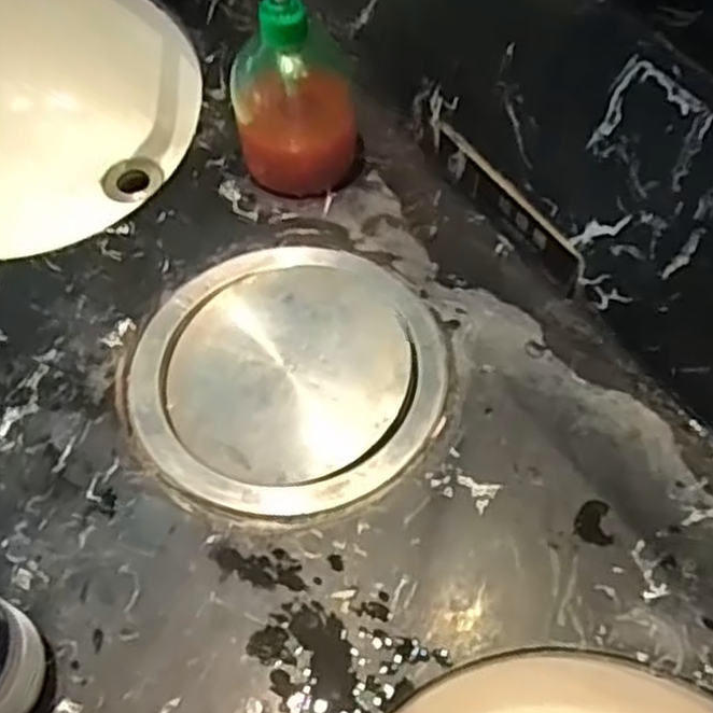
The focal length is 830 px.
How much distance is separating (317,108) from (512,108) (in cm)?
15.0

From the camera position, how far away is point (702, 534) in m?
0.473

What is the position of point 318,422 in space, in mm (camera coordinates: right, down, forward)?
(-24, 42, 522)

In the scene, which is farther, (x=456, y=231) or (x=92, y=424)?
(x=456, y=231)

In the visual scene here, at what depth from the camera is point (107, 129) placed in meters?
0.851

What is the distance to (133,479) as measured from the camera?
0.510 metres

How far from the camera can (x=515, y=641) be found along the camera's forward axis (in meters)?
0.446

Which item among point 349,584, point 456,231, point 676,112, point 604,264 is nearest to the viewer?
point 676,112

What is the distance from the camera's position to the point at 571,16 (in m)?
0.444

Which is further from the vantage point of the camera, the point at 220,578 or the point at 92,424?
the point at 92,424

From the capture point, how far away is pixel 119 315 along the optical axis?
1.898ft

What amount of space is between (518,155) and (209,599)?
0.335 meters

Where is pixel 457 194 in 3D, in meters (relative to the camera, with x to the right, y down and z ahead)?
(0.074, -0.118, 0.621)

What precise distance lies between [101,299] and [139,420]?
10.5 centimetres

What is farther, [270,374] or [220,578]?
[270,374]

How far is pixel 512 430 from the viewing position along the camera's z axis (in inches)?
20.27

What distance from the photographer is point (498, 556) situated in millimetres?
474

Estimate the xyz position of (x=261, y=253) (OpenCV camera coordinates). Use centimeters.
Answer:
(-6.8, -7.2, 60.0)

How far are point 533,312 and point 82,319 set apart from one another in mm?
307

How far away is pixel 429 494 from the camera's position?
496 millimetres

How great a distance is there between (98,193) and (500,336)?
1.585 ft

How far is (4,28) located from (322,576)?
2.080ft

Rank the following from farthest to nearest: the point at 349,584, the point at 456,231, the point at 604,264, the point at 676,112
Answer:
the point at 456,231, the point at 604,264, the point at 349,584, the point at 676,112
